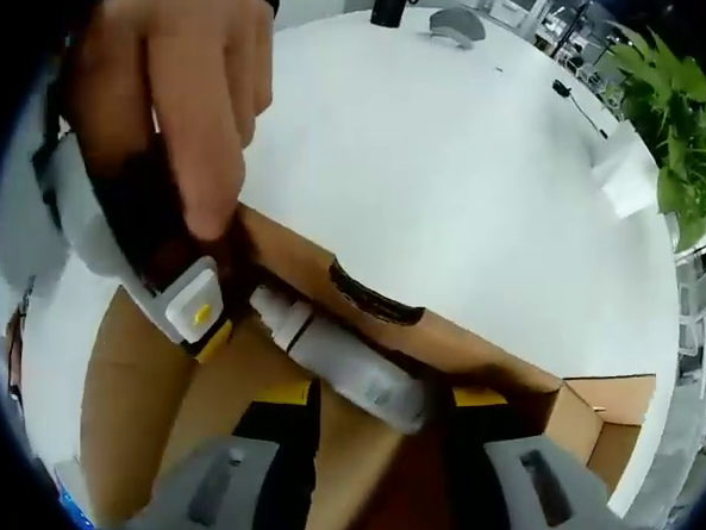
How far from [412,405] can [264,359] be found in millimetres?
90

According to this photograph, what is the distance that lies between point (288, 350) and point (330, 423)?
57mm

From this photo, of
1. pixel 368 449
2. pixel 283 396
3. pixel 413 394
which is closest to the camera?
pixel 283 396

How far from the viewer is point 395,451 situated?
0.125 m

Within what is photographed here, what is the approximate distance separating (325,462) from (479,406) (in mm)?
106

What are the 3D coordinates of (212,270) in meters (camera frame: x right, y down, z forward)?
(-0.043, 0.002, 0.069)

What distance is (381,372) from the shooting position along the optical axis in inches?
4.31

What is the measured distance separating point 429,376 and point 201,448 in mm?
103

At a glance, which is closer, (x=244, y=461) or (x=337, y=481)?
(x=244, y=461)

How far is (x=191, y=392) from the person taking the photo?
0.409 feet

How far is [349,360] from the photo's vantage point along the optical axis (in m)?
0.112

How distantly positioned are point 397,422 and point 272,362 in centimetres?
8.1

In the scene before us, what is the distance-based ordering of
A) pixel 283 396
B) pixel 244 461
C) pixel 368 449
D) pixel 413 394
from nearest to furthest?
1. pixel 244 461
2. pixel 283 396
3. pixel 413 394
4. pixel 368 449

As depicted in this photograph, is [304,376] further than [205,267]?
Yes

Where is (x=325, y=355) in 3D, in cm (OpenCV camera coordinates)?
(-1.3, 4.3, 11.5)

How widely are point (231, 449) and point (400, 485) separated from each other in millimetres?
112

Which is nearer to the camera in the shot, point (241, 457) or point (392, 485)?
point (241, 457)

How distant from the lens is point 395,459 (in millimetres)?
121

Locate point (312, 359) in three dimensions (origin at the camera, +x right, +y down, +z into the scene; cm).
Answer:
(-2.0, 4.6, 11.5)

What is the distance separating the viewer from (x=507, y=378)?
0.269 ft

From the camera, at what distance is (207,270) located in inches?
2.64

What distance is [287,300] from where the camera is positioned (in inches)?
5.14

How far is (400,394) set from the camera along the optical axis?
0.106m
